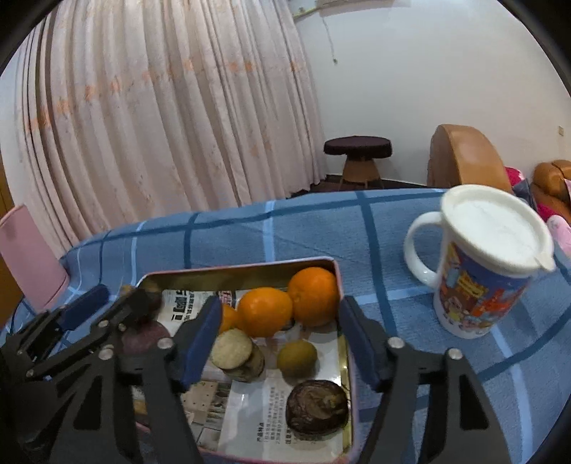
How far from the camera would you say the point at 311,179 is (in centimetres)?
224.5

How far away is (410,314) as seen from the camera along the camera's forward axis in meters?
0.16

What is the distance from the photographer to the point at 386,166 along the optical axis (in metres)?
2.08

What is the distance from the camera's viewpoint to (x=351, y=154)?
1702mm

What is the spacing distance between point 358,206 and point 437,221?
0.10 meters

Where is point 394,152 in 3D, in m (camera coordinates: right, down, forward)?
(1.221, -0.965, 1.928)

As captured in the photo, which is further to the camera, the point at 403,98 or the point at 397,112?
the point at 397,112

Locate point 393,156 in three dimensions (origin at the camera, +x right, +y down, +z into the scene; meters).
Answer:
(1.215, -0.935, 1.952)

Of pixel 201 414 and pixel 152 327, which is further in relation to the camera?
pixel 152 327

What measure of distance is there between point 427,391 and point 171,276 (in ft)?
0.82

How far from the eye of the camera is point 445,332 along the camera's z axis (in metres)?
0.13

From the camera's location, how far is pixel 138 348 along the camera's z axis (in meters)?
0.13

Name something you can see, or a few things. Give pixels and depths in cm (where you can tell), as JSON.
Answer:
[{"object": "cut pale fruit", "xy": [237, 352], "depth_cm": 13.5}, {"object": "small greenish fruit", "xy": [297, 357], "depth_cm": 13.4}, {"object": "stool", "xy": [358, 154], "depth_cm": 163.7}, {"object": "lidded white mug", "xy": [481, 264]}]

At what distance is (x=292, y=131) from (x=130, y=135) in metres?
1.43

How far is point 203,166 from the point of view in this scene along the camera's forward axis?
1.27 m

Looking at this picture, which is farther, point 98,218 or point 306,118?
point 306,118

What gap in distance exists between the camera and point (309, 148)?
2086 mm

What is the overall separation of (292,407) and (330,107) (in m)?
2.54
